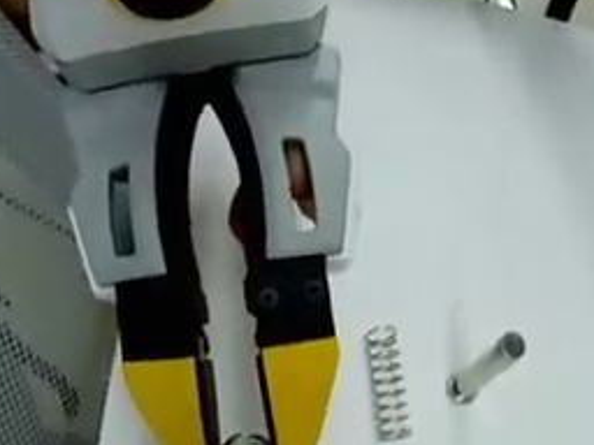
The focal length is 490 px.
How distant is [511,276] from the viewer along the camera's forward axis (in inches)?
10.19

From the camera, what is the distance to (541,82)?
38.1 centimetres

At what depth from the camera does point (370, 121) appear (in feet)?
1.074

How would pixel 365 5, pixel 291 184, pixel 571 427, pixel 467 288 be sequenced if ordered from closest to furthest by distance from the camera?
pixel 291 184, pixel 571 427, pixel 467 288, pixel 365 5

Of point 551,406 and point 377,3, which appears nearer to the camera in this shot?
point 551,406

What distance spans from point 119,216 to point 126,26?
53mm

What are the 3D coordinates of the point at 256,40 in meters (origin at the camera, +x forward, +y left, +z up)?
(0.122, 0.009, 0.048)

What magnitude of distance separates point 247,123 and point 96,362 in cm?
18.8

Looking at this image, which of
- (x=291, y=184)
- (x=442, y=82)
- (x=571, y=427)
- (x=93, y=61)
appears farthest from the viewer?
(x=442, y=82)

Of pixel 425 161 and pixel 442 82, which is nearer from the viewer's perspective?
pixel 425 161

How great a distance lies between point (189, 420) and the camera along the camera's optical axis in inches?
4.73

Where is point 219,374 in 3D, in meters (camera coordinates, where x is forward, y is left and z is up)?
(0.218, 0.036, -0.070)

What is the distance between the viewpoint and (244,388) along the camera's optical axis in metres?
0.215

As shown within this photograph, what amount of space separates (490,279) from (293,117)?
172 mm

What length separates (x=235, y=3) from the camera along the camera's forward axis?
104mm

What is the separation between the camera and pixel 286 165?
0.137 m

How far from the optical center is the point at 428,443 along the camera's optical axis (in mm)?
201

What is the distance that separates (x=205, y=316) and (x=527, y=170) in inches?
10.30

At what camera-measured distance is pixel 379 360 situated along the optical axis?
0.737 ft

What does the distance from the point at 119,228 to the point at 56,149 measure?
0.438ft

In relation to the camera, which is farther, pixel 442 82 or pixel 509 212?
pixel 442 82

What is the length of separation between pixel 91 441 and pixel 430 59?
1.212ft

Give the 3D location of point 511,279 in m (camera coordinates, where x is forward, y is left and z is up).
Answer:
(0.258, -0.121, -0.028)
